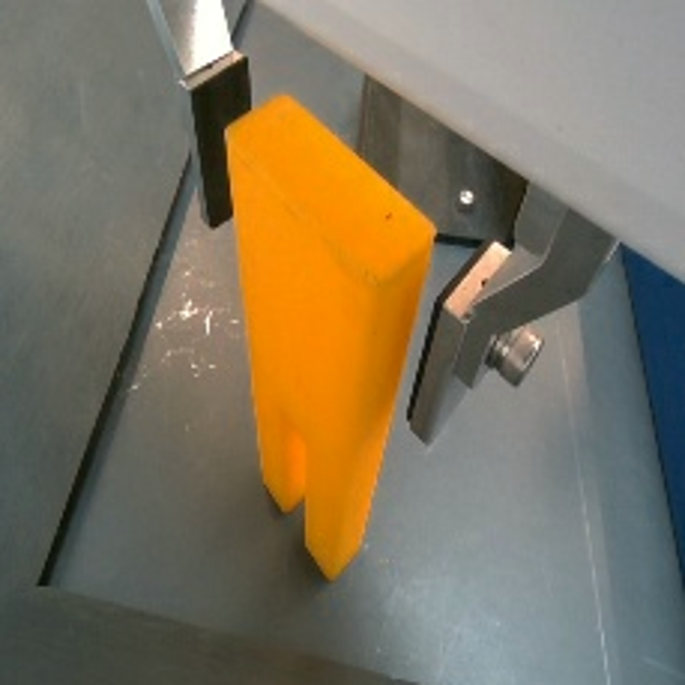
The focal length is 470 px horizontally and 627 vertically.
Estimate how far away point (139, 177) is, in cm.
29.5
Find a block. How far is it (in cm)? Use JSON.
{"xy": [333, 258], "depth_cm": 9.8}
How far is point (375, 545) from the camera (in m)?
0.22
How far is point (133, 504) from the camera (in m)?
0.23
